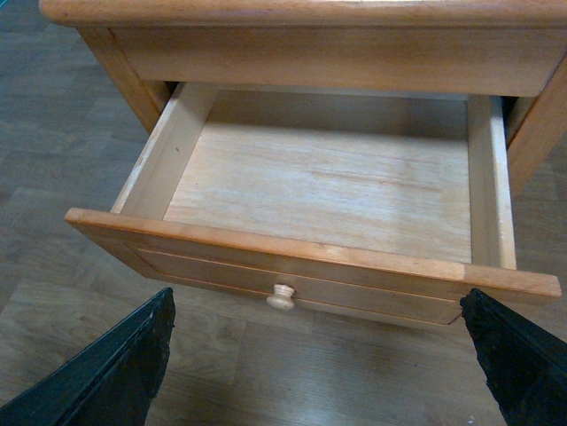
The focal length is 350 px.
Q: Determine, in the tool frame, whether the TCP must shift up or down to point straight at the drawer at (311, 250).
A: down
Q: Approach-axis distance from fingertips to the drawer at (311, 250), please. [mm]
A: 124
